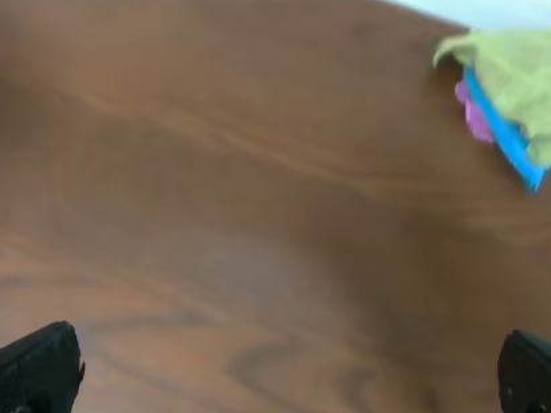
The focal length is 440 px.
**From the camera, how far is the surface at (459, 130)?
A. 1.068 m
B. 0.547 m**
B

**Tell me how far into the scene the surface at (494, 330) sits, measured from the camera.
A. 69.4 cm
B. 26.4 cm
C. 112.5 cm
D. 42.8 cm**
D

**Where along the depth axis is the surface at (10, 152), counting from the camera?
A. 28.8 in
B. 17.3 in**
B

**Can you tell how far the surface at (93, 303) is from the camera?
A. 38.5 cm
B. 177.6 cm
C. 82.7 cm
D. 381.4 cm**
A

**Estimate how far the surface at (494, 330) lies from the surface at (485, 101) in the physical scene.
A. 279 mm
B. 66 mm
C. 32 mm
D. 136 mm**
A

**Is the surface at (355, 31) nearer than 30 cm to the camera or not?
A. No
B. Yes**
A

